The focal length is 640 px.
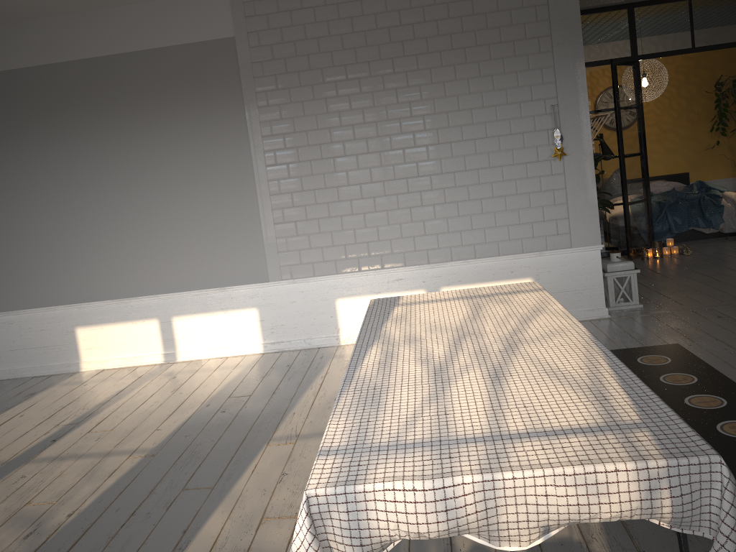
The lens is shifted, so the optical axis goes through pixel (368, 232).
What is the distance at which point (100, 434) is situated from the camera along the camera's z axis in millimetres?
3944

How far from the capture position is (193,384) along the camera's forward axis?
475 centimetres

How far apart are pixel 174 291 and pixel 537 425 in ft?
14.7

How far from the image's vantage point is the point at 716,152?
1016cm

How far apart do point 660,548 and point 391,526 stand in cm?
143

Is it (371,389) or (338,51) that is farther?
(338,51)

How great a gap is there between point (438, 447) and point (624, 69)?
700 centimetres

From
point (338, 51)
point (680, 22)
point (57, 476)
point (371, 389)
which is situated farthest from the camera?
point (680, 22)

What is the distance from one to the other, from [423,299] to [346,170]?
7.98 ft

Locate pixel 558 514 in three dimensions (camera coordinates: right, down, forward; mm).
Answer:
(368, 543, 1225)

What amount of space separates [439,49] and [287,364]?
275cm

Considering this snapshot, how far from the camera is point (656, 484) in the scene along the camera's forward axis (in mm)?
1205

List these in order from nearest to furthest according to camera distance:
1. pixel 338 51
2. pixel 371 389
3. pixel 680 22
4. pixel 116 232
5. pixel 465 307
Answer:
pixel 371 389 → pixel 465 307 → pixel 338 51 → pixel 116 232 → pixel 680 22

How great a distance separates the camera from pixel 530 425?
1.44 m

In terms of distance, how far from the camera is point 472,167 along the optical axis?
5.09m

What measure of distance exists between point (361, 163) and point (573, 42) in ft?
6.22

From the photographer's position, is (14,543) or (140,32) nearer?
(14,543)

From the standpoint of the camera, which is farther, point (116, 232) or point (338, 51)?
point (116, 232)

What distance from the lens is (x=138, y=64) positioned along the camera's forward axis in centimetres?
525

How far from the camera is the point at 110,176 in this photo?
5362mm

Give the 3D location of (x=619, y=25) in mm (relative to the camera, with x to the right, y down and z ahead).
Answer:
(2996, -2462, 7564)

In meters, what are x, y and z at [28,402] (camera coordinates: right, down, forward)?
(-2.57, 1.29, 4.81)

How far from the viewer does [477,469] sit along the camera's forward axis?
127 cm
